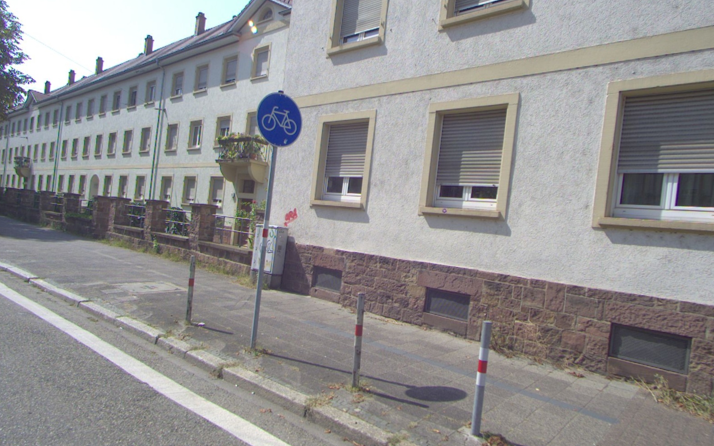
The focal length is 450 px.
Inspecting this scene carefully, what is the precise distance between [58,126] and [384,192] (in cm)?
4402

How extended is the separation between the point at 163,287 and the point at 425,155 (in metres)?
5.32

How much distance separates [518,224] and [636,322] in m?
1.89

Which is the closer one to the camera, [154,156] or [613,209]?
[613,209]

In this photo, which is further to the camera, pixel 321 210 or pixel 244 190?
pixel 244 190

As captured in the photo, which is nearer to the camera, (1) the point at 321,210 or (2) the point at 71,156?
(1) the point at 321,210

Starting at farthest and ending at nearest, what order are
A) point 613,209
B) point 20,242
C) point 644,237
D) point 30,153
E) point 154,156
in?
point 30,153 > point 154,156 > point 20,242 > point 613,209 > point 644,237

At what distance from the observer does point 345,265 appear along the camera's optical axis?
27.5 ft

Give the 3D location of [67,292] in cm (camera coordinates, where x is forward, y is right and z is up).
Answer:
(754, -492, -114)

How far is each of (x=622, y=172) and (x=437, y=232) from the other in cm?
267

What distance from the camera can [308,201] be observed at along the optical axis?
9.32 metres

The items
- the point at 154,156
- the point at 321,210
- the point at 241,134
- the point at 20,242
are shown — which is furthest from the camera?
the point at 154,156

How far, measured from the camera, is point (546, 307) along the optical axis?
596 centimetres

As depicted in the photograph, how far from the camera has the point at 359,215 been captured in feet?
27.4

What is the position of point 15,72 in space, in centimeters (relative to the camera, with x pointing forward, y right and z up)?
(1932, -1456, 614)

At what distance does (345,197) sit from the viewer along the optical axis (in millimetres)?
8894

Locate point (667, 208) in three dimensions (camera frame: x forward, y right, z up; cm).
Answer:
(543, 378, 16)

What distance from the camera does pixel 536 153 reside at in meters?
6.30

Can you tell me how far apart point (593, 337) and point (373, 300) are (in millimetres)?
3556

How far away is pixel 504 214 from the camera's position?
21.4 feet

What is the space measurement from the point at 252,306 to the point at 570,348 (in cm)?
495

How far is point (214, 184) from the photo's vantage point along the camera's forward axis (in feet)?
76.0

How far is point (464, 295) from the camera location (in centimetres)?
680
